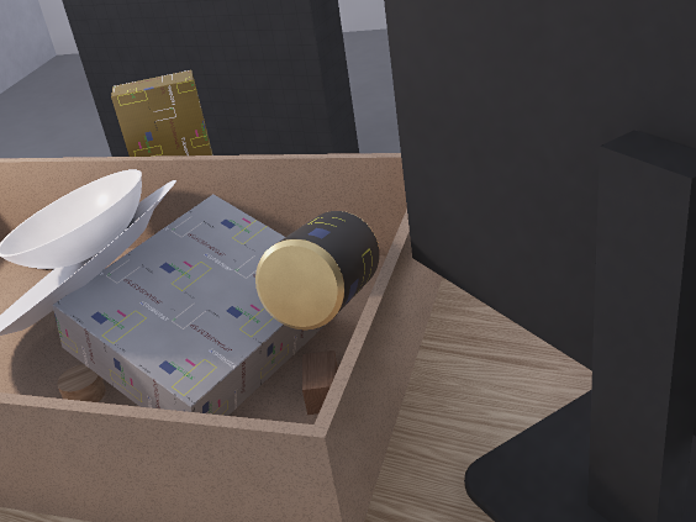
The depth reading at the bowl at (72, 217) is 903 millimeters.
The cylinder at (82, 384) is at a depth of 737 millimeters.
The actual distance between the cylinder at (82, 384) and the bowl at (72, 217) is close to 239 millimeters.
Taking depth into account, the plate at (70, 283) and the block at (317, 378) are 225 millimeters apart.
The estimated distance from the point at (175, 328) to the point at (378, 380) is 187 millimeters.
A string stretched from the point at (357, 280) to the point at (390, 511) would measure 181 millimeters.
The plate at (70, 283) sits 692 millimeters from the camera.
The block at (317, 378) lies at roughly 690 millimeters from the camera.
